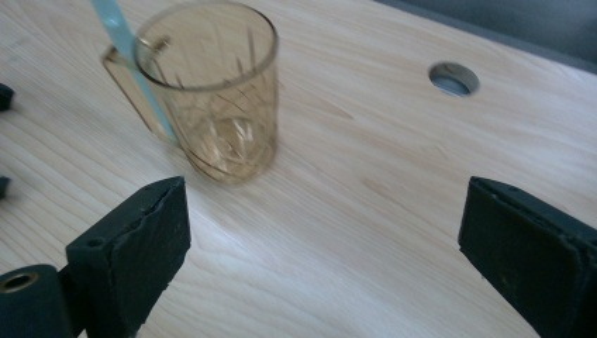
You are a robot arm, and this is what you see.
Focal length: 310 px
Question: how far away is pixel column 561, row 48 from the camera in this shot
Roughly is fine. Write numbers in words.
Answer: One hundred thirty centimetres

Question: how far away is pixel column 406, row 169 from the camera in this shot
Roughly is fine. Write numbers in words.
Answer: Twenty-four centimetres

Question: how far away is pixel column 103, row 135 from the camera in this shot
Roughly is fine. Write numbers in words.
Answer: Twenty-six centimetres

